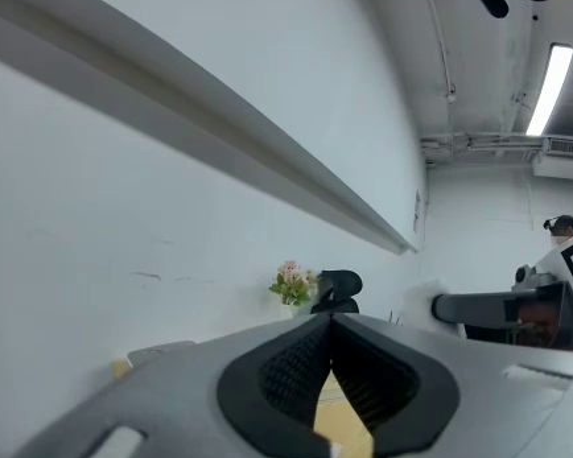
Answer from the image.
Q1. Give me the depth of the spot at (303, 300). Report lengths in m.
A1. Approximately 0.74 m.

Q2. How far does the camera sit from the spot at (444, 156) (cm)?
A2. Depth: 308 cm.

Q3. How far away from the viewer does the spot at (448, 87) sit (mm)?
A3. About 1560 mm from the camera.

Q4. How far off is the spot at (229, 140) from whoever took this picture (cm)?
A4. That's 69 cm.

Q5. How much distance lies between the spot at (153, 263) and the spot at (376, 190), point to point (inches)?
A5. Roughly 51 in in a straight line.

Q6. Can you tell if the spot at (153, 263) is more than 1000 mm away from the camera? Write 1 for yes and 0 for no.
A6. 0

